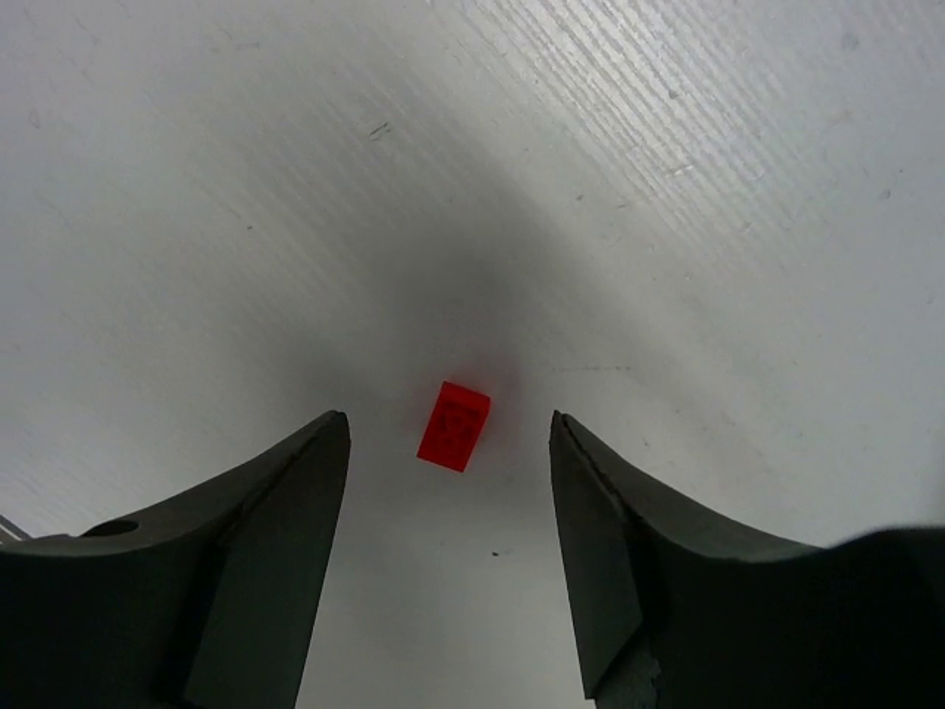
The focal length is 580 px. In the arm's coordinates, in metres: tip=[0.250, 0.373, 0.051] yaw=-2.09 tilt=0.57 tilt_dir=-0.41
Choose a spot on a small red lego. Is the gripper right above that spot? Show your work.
Small red lego: at (458, 420)
Where the gripper would land: (459, 386)
Gap right in the image: about 0.000 m
Gap up in the image: about -0.010 m
Image right, in the arm's axes = (cos(yaw), sin(yaw)) = (cos(-2.09), sin(-2.09)) = (-0.496, -0.868)
Image up, in the arm's axes = (-sin(yaw), cos(yaw)) = (0.868, -0.496)
Move = gap right * image right + gap up * image up = 0.000 * (-0.496, -0.868) + (-0.010) * (0.868, -0.496) = (-0.009, 0.005) m
Goal = tip + move = (0.250, 0.373) + (-0.009, 0.005) = (0.241, 0.378) m
Distance to move = sqrt((-0.009)^2 + 0.005^2) = 0.010 m
Lined up (within 0.02 m)? 0.010 < 0.02, so yes
